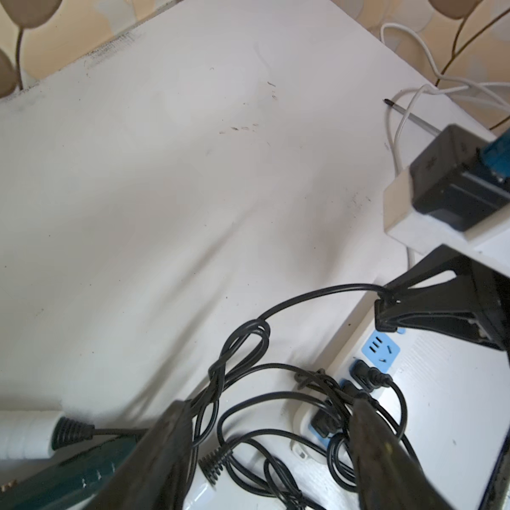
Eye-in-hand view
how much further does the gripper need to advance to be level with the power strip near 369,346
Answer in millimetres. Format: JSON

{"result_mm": 168}

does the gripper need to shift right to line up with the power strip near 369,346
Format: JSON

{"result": true}

